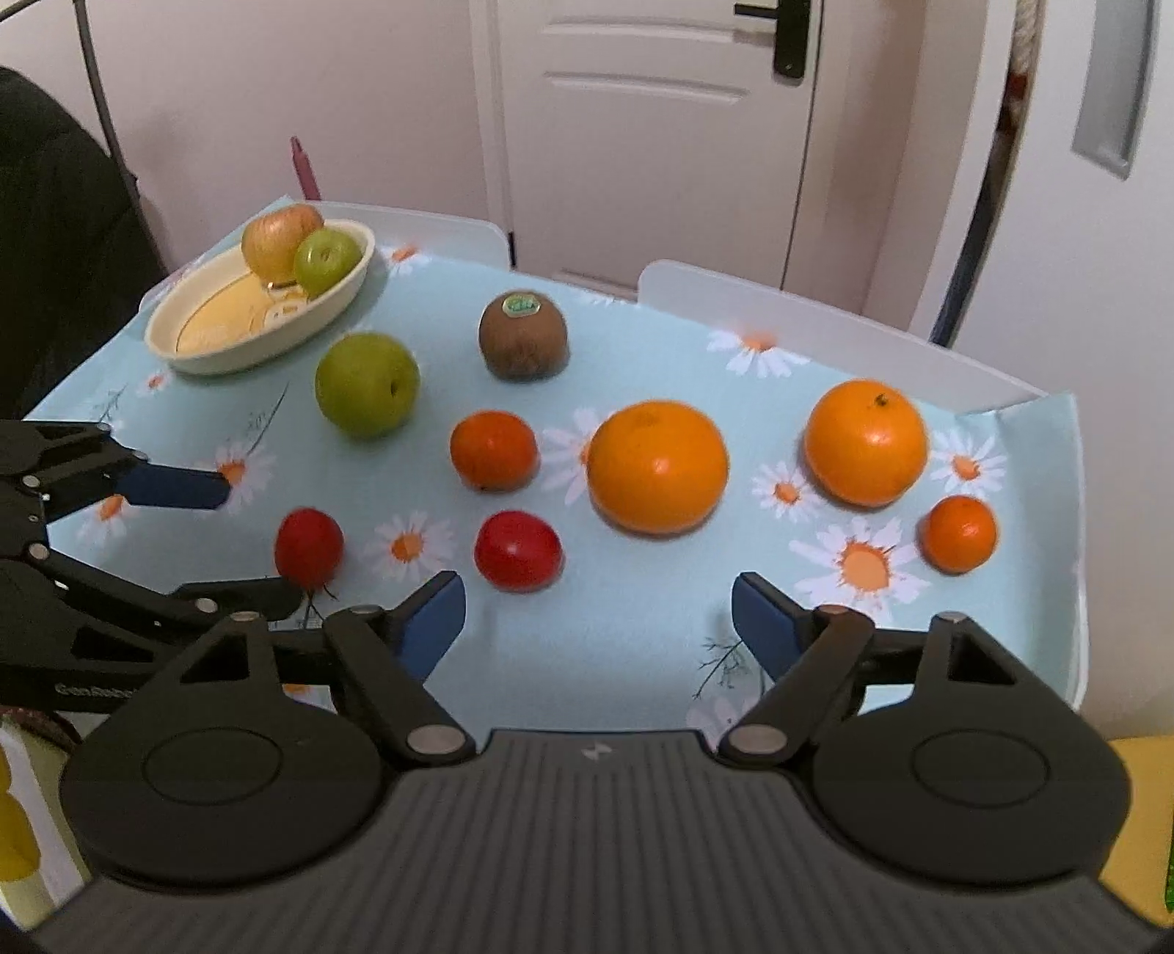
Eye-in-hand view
how wide the kiwi is? About 4.8 centimetres
Which lies at the greater depth: the green apple at (368, 379) or the kiwi? The kiwi
